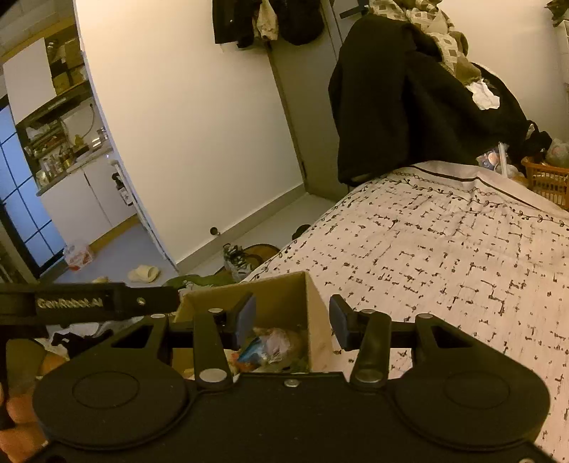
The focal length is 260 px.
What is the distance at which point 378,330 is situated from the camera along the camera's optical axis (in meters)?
0.078

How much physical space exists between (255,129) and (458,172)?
1150 mm

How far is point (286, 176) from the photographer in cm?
158.3

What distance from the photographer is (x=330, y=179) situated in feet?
4.885

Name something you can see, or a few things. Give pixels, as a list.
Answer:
- orange basket (548, 177)

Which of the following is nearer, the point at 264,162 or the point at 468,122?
the point at 468,122

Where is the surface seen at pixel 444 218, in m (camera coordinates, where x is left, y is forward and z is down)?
(-0.253, 0.388, -0.026)

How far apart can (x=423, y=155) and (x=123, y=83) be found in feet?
3.934

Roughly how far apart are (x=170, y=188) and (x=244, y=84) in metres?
0.671

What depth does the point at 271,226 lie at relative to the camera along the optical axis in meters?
1.475

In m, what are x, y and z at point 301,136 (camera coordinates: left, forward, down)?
(-0.052, 1.473, -0.571)

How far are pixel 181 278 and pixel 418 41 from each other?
4.452ft

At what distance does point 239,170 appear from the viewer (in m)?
1.380

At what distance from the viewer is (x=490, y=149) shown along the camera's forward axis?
0.484m

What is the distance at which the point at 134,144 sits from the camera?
3.266ft

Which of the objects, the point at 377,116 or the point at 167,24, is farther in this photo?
the point at 167,24

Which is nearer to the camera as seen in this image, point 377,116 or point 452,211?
point 452,211

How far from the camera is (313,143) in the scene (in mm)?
1436
